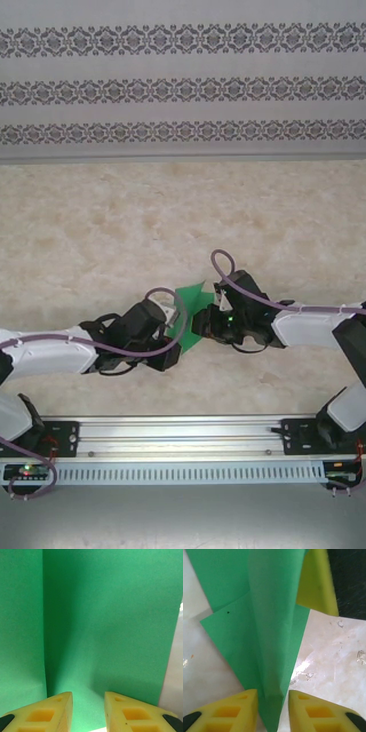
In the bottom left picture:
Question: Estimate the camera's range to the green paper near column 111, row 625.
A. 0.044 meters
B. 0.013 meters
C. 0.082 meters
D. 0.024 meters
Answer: C.

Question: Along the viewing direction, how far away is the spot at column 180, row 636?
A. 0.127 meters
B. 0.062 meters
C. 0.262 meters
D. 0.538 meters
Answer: B.

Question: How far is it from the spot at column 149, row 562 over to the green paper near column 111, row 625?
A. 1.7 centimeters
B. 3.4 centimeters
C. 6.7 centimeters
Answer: B.

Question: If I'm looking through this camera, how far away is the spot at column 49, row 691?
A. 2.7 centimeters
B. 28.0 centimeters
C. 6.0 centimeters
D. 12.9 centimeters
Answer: D.

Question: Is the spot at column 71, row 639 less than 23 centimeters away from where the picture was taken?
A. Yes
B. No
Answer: A.

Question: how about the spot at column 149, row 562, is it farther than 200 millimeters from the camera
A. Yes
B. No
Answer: B.

